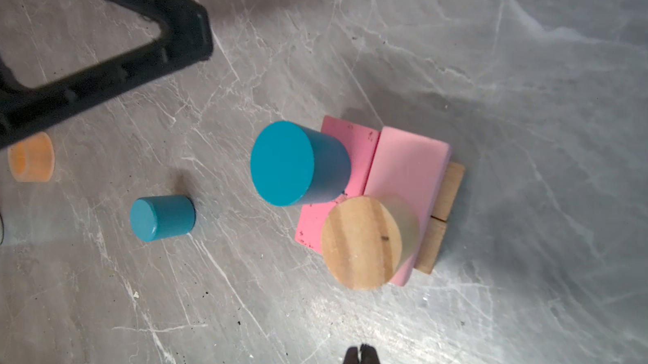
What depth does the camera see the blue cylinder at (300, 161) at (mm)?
Its depth is about 99 mm.
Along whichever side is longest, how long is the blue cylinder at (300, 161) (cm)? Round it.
It's about 4 cm long.
